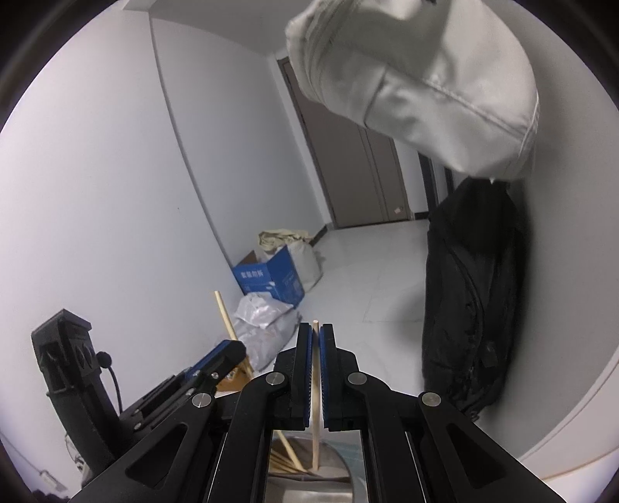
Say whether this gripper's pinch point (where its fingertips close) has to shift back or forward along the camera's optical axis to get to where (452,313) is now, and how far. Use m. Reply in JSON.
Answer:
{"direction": "forward", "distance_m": 0.121}

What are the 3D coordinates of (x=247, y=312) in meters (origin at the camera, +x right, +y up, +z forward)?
(-0.396, -0.248, 1.298)

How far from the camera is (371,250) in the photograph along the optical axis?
74.68 inches

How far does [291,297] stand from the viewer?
1.441 meters

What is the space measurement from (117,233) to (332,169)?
2014 mm

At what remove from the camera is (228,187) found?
4.602ft

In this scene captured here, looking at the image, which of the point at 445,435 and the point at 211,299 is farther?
the point at 211,299

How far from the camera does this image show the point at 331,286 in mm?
1611

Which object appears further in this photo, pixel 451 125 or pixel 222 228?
pixel 222 228

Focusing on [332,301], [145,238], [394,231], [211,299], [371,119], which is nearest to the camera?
[371,119]

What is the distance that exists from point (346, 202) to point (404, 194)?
23.84 inches

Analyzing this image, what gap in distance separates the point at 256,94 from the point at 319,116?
668mm

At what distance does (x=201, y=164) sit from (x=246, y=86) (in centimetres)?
95.7

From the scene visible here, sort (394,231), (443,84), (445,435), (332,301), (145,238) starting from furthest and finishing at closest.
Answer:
(394,231) → (332,301) → (145,238) → (443,84) → (445,435)

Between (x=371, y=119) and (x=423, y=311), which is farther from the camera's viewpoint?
(x=423, y=311)

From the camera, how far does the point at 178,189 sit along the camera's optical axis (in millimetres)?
1072

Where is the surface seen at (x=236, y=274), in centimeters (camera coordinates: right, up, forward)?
(-49.5, -3.6, 139.8)

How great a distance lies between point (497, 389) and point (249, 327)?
3.888ft

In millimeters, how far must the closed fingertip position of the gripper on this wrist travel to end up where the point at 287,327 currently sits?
1152

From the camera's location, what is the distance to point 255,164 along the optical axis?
5.395ft

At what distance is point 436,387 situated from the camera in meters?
0.333

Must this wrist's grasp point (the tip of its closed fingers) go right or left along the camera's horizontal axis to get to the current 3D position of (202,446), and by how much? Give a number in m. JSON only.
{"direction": "left", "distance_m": 0.034}

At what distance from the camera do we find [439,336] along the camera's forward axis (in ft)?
0.936

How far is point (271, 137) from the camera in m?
1.814

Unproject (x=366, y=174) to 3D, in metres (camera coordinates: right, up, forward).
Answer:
(0.474, 0.910, 2.172)

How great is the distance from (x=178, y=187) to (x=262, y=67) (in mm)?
1641

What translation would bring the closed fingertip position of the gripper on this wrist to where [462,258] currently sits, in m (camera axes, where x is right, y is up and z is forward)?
(0.168, 0.048, 0.112)
